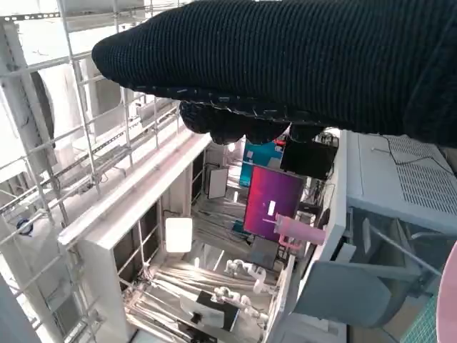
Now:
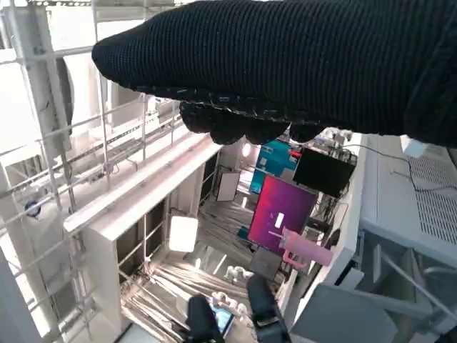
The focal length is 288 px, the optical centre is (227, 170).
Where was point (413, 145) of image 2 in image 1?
hidden
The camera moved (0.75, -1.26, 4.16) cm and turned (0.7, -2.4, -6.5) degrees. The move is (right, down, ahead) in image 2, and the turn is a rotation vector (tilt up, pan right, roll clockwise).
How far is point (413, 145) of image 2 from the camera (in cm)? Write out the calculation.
Same point in image 1: hidden, so can't triangulate
Depth by eye ≈ 85.8 cm
